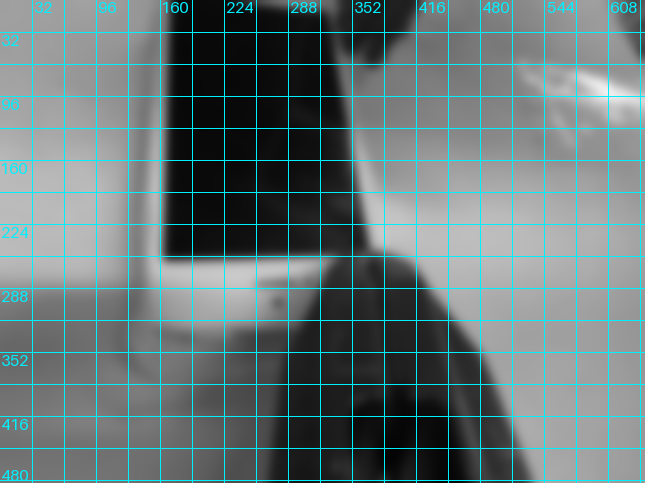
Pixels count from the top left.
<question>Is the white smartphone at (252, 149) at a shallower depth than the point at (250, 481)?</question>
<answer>no</answer>
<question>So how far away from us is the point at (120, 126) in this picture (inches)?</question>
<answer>4.5</answer>
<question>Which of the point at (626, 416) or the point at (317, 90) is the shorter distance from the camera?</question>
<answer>point at (626, 416)</answer>
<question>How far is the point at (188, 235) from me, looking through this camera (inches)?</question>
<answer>3.9</answer>
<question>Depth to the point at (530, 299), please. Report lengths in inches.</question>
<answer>4.5</answer>
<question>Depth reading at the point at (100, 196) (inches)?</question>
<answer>4.0</answer>
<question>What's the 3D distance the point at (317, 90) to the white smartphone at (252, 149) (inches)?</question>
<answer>1.2</answer>
